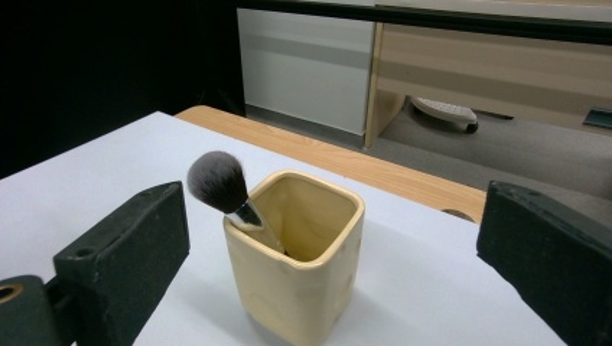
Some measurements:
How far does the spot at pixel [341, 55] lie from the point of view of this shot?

I'd say 142.5 cm.

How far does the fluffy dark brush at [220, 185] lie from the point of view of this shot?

I'd say 18.4 cm.

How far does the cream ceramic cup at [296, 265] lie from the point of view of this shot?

I'd say 18.1 cm.

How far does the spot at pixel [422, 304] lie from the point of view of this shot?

I'd say 27.6 cm.

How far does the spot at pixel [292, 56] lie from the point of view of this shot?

I'd say 155.6 cm.

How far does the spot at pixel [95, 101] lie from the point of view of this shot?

I'd say 126.8 cm.

